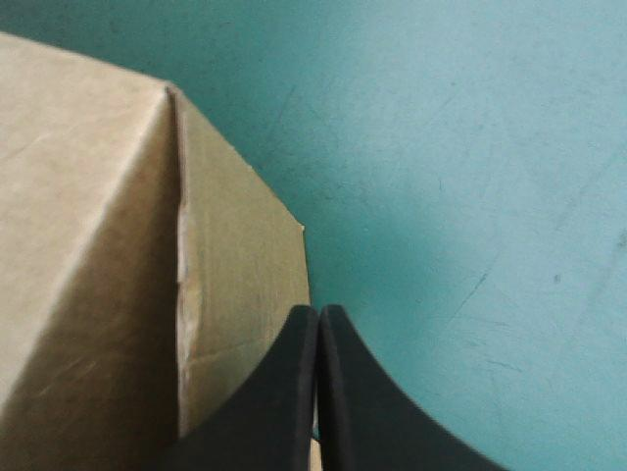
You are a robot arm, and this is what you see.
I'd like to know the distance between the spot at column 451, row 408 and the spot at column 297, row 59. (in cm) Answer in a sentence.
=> The straight-line distance between the spot at column 451, row 408 and the spot at column 297, row 59 is 21.1 centimeters.
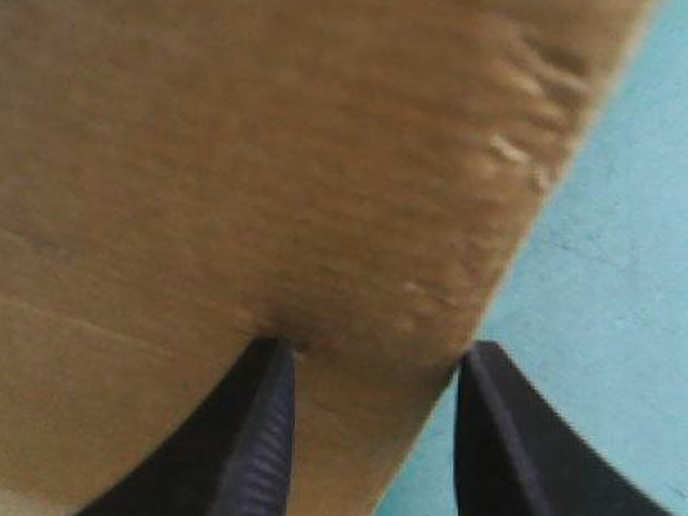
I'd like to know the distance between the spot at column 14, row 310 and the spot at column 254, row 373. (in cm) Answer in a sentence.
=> The straight-line distance between the spot at column 14, row 310 and the spot at column 254, row 373 is 5.2 centimeters.
